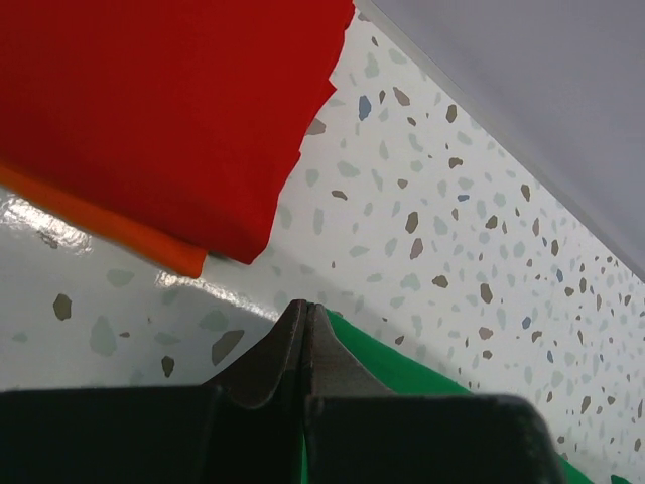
1. I want to know how far the spot at pixel column 289, row 193 is from the camera. Report lengths in cm. Roughly is fine.
28 centimetres
2. What's the distance from my viewpoint to the spot at pixel column 213, row 61 in cm? Roughly is fine.
22 centimetres
3. From the camera's viewpoint, is the spot at pixel column 414, row 115 closer in than the spot at pixel column 124, row 117? True or false?
false
